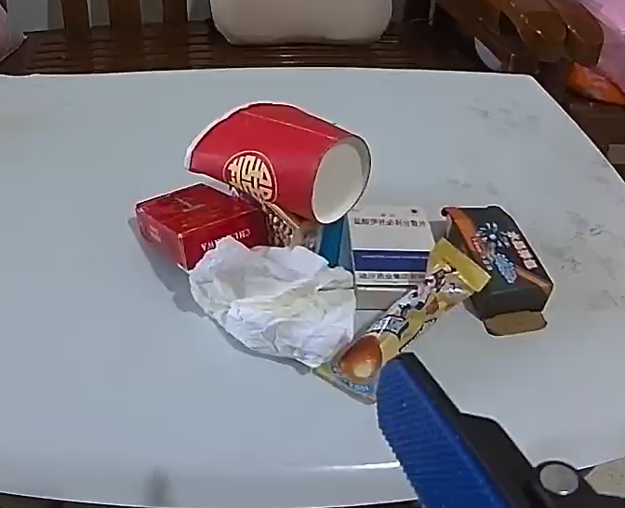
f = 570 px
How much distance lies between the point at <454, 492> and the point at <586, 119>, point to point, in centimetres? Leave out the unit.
117
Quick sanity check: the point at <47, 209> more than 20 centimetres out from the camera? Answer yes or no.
yes
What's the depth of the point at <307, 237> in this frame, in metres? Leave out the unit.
0.33
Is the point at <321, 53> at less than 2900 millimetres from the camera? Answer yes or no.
yes
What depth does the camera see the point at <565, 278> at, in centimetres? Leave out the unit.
40
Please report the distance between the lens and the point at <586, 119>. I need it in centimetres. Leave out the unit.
107
